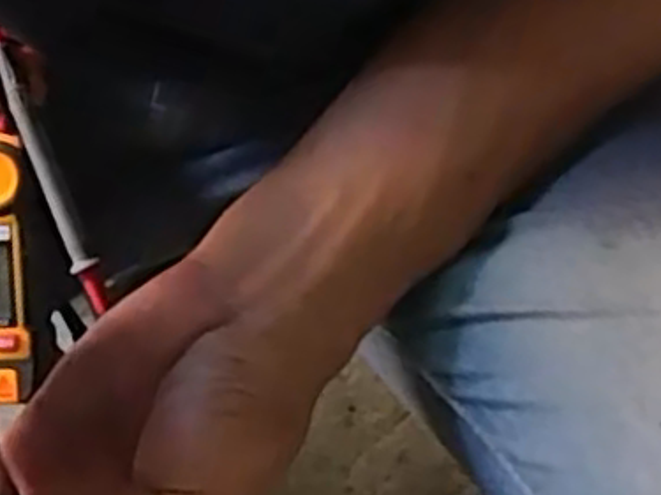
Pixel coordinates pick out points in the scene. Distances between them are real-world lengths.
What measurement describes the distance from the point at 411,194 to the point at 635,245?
0.235ft

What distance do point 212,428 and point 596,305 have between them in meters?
0.121

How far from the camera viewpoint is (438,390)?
15.20 inches

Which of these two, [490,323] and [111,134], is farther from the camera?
[111,134]

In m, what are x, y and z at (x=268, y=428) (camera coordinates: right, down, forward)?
(-0.019, 0.056, 0.341)

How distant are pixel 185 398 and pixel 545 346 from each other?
111mm

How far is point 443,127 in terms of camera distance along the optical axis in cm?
35.5

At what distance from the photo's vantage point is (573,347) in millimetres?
330

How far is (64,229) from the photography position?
0.414 meters

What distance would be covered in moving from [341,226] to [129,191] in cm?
12.1

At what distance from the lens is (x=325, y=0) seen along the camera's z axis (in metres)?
0.350

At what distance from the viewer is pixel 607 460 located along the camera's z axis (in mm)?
310

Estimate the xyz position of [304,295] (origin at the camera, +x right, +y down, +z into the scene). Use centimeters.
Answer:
(-0.9, 1.5, 35.3)

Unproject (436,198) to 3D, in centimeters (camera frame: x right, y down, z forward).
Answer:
(3.4, -1.6, 36.0)

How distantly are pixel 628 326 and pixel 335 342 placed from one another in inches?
3.68

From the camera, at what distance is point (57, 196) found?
16.26 inches

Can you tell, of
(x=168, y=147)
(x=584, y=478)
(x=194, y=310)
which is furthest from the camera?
(x=168, y=147)

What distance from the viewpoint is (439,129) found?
0.355 metres

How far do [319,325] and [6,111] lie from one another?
151 mm

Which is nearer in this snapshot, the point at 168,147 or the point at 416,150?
the point at 416,150

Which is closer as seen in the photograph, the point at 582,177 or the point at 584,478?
the point at 584,478

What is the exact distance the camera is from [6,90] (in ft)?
1.333

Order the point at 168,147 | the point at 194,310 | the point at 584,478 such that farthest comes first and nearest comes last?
the point at 168,147 → the point at 194,310 → the point at 584,478
